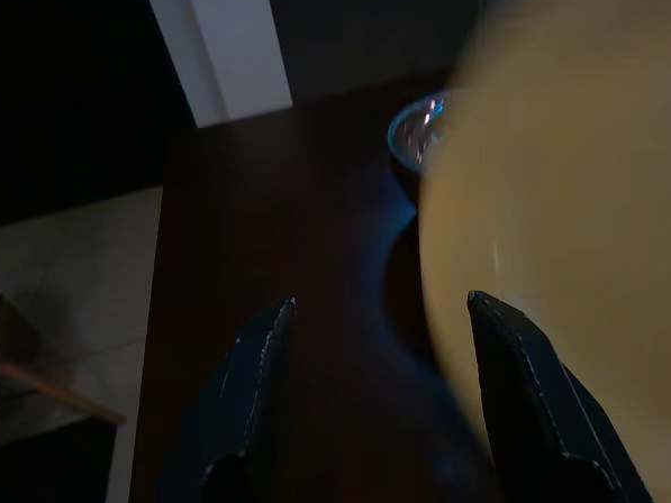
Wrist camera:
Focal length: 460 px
pixel (386, 378) z distance from camera: 0.255 metres
camera range to pixel (603, 429): 0.066 metres
distance camera to pixel (354, 410): 0.244 metres
measured distance pixel (354, 410) to pixel (345, 244): 0.143 metres
range to pixel (544, 369): 0.075 metres
